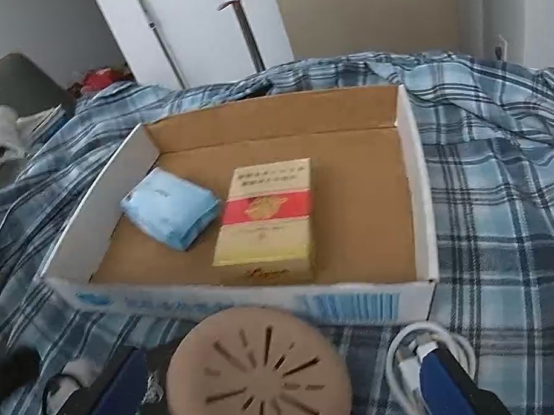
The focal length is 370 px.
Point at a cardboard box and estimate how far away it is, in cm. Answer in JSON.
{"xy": [422, 208], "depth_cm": 18.0}
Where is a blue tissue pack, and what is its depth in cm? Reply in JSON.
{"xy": [171, 208], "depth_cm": 24.9}
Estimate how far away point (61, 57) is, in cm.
240.3
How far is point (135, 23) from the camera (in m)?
1.431
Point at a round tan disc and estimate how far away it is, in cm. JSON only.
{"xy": [261, 389], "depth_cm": 14.9}
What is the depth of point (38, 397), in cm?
20.7
